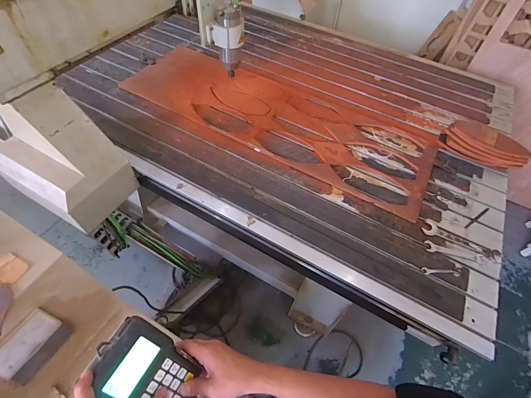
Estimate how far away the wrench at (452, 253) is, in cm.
94.1
